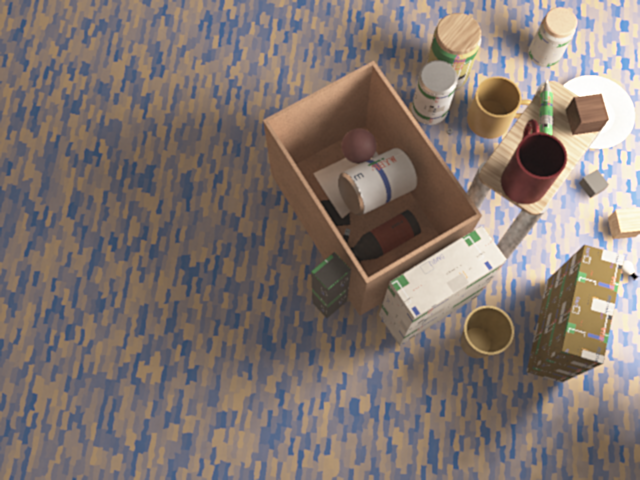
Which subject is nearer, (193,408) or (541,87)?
(541,87)

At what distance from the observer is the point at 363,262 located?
53.93 inches

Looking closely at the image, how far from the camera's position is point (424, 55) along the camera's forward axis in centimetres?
149.7

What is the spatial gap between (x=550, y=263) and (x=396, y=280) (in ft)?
1.230

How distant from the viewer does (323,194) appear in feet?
4.620

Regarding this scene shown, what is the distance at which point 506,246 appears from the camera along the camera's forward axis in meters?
1.302

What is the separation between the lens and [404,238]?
1345 millimetres

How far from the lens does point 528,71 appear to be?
4.875 feet

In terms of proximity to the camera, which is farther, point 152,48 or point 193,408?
point 152,48

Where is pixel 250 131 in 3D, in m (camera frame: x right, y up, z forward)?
(-0.127, 0.198, 1.449)

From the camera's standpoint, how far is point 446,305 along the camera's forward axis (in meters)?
1.206

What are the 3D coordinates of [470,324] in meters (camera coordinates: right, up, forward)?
(0.247, -0.139, 1.302)

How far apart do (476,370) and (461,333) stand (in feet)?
0.216

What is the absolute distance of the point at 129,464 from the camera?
1.271 m

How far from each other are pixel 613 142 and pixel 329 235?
582 mm

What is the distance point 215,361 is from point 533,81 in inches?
30.52

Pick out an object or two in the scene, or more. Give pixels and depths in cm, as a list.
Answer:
- can [377, 181]: 123.4 cm
- mug [495, 102]: 146.2 cm

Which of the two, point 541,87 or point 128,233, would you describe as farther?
point 128,233
